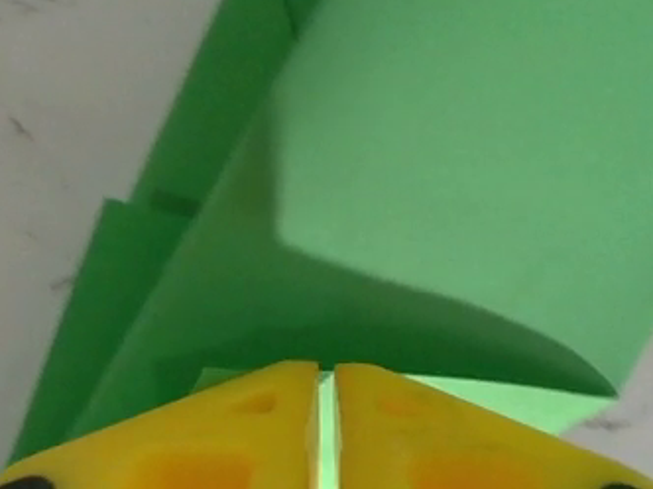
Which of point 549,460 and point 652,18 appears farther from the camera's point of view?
point 652,18

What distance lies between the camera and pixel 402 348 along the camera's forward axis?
10.9cm

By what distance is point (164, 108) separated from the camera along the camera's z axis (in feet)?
0.370

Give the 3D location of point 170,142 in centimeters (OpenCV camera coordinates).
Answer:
(-2.3, -1.5, 11.4)

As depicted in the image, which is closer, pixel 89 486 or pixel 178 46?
pixel 89 486

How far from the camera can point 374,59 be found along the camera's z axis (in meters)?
0.093

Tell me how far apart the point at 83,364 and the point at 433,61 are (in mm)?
66

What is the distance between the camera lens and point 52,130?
0.109 metres

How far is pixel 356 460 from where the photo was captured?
7.2 centimetres

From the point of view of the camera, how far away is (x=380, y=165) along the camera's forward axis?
96mm

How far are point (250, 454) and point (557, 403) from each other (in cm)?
8.0

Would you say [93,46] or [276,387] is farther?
[93,46]

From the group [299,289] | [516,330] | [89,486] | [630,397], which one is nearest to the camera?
[89,486]

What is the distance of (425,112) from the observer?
9.6 cm

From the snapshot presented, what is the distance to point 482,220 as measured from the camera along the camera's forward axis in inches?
4.20

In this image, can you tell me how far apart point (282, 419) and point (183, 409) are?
10mm

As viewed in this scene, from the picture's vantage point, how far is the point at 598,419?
0.147 metres

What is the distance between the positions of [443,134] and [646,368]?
7.8 cm

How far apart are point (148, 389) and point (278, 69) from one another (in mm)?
50

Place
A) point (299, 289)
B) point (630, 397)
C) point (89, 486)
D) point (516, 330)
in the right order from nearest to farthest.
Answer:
1. point (89, 486)
2. point (299, 289)
3. point (516, 330)
4. point (630, 397)

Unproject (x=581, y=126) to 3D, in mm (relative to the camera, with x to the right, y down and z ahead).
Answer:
(37, -17, 110)

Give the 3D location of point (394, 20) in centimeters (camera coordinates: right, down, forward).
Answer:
(0.8, -2.7, 9.2)

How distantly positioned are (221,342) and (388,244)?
0.081 ft
